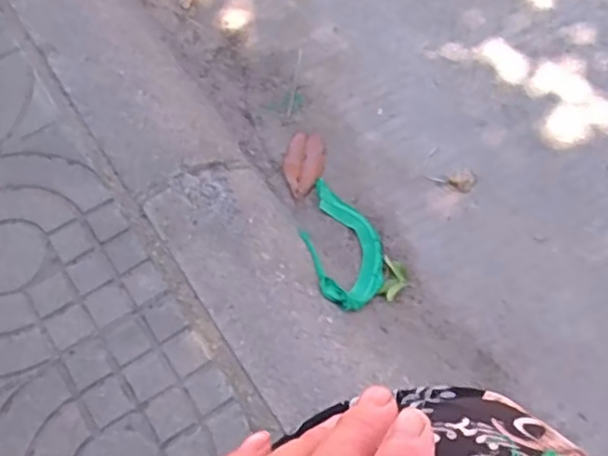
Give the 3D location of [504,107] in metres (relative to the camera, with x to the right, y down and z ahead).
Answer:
(0.297, -0.179, 0.932)

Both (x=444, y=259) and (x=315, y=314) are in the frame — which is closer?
(x=315, y=314)

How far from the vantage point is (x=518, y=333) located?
2.617 ft

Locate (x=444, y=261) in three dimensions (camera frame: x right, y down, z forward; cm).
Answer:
(18.8, 4.5, 84.1)

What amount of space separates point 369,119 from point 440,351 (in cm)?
35.4

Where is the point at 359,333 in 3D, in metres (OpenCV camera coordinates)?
(0.068, 0.128, 0.761)

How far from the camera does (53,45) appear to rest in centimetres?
89.8

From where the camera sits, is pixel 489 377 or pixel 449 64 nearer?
pixel 489 377

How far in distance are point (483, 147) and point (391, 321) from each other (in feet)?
0.967

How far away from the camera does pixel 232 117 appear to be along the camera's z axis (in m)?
0.931

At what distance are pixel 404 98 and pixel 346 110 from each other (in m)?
0.090

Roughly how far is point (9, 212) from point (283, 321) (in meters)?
0.365

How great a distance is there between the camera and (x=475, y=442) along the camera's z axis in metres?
0.208

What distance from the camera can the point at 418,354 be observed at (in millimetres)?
787

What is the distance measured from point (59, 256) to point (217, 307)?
0.201 m

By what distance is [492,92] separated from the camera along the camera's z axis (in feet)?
3.083

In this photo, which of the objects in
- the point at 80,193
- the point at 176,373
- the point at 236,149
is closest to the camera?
the point at 176,373

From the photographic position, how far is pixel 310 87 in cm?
95.6

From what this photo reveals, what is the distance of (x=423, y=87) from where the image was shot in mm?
949

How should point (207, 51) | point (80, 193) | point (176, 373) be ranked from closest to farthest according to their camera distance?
point (176, 373)
point (80, 193)
point (207, 51)

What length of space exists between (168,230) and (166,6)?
17.89 inches

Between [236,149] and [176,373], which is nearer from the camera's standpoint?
[176,373]

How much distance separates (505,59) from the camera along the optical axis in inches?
38.27
